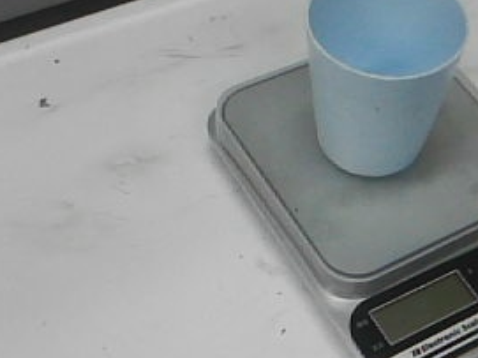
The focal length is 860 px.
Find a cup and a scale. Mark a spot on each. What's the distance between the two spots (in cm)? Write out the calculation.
Cup: pixel (387, 30), depth ≈ 43.4 cm
Scale: pixel (450, 260), depth ≈ 43.8 cm
Offset in the image plane ≈ 12.0 cm
Depth offset = 43.8 − 43.4 = 0.4 cm
Total distance = √(offset in the image plane² + depth offset²) = √(12.0² + 0.4²) = 12.0 cm
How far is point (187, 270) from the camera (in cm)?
45.1
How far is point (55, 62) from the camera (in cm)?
53.0
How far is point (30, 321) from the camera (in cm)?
42.8
